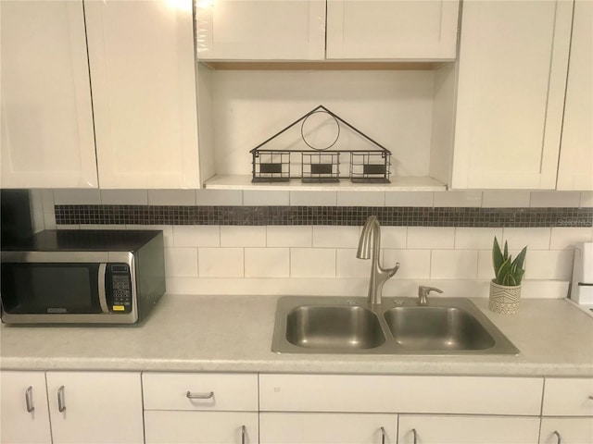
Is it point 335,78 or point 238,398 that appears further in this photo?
point 335,78

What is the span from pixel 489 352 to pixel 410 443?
40 cm

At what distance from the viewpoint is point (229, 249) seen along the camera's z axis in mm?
1990

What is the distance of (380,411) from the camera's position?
1481 mm

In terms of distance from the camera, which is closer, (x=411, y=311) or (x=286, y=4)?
(x=286, y=4)

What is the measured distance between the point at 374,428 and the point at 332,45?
4.18 feet

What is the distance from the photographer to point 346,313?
6.22ft

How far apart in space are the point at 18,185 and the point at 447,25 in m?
1.57

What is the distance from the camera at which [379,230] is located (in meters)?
1.80

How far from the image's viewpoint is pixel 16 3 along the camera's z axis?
1495 millimetres

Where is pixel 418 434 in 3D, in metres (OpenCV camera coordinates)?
(0.40, 0.70, 1.49)

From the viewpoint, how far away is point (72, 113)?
1563 mm

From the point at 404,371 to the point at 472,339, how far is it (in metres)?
0.47

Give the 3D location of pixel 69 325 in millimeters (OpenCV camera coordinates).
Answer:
(-832, 379, 1672)

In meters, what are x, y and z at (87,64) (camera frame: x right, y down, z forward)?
(-0.70, -0.53, 1.53)

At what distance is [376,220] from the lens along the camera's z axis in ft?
5.87

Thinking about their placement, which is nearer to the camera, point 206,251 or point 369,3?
point 369,3

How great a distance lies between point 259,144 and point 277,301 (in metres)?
0.66

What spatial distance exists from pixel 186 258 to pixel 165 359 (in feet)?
2.00

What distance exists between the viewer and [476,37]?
1510 mm

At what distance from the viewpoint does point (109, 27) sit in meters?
1.51
